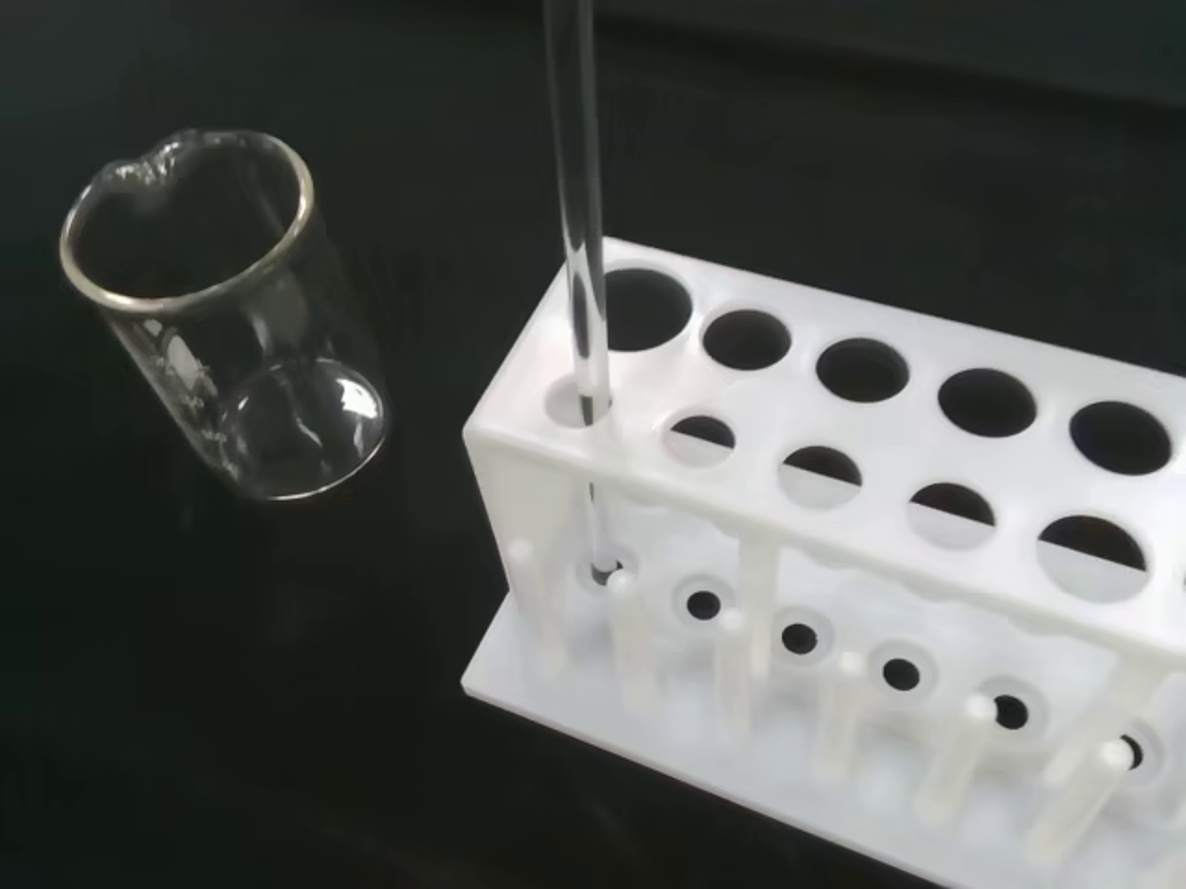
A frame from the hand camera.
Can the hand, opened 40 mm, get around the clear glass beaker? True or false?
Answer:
false
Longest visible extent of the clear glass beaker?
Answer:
112 mm
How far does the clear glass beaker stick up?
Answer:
97 mm
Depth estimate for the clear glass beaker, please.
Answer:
343 mm
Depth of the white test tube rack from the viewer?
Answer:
321 mm
